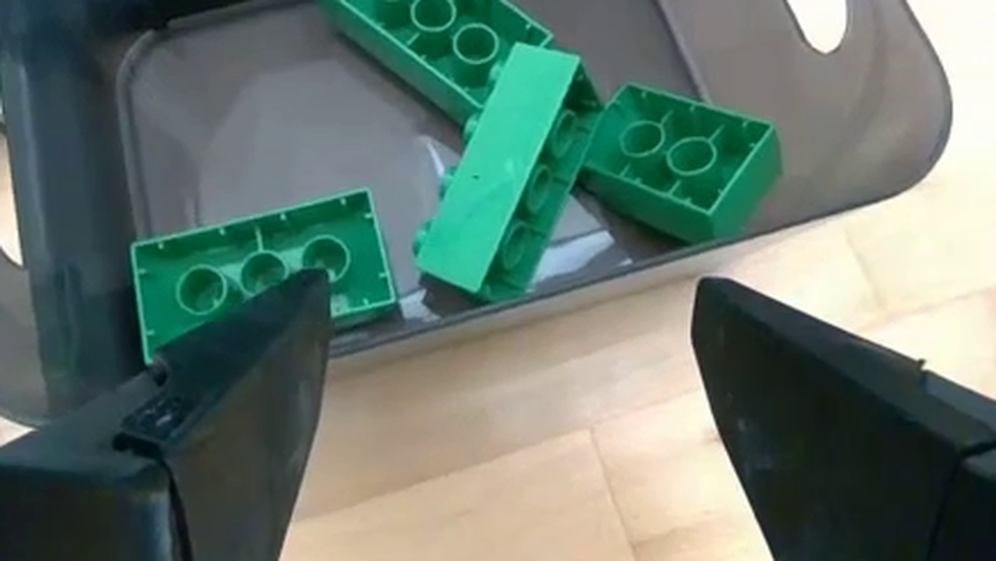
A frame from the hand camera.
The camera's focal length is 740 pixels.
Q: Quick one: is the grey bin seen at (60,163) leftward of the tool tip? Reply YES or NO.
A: YES.
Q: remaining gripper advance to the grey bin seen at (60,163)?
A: 9.3 cm.
